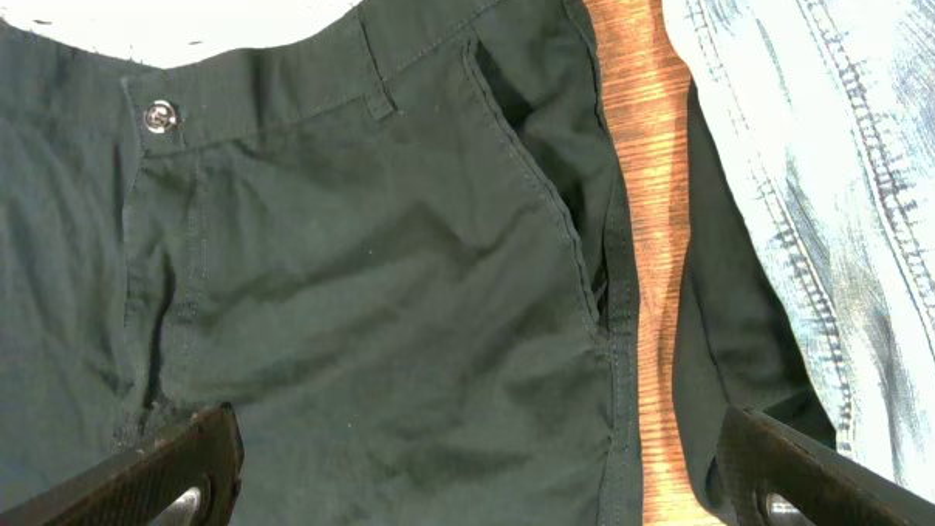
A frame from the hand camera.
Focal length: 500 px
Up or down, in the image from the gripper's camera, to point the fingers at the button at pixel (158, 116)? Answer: up
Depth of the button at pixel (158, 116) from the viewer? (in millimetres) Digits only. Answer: 252
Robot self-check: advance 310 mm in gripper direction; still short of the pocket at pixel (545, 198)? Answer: No
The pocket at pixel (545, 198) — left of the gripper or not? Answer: No
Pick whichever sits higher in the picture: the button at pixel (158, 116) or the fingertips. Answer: The button at pixel (158, 116)
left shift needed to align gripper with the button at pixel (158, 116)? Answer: Yes
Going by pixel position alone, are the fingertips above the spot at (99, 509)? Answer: Yes
